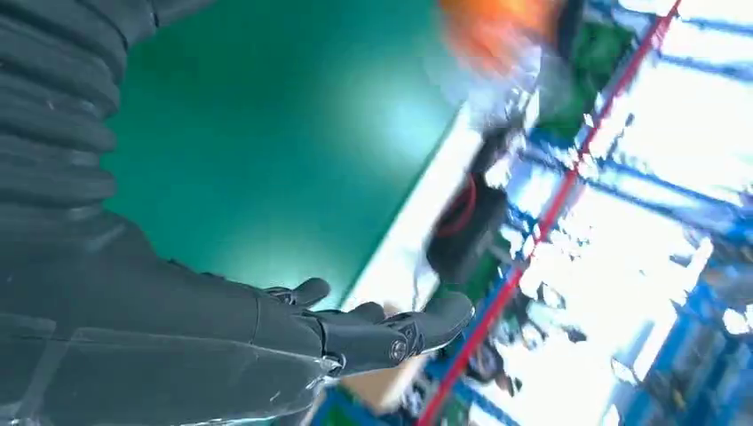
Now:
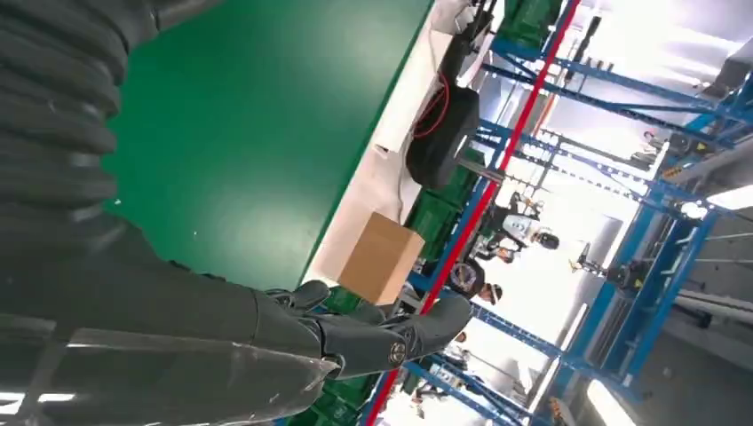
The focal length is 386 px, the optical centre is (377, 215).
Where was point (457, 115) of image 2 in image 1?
[484, 211]
